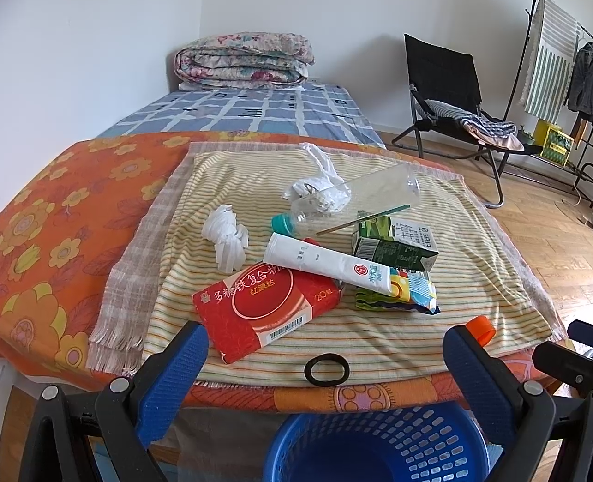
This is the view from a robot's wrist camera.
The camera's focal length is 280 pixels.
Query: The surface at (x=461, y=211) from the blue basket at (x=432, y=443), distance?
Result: About 423 mm.
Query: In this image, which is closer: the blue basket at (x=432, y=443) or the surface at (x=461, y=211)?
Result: The blue basket at (x=432, y=443).
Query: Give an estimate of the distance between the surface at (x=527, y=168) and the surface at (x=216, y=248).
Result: About 2665 mm.
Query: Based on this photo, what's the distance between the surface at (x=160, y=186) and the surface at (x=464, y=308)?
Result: About 523 mm.
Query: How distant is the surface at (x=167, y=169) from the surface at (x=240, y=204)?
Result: About 223 mm.
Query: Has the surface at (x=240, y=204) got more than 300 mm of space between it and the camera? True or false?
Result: True.
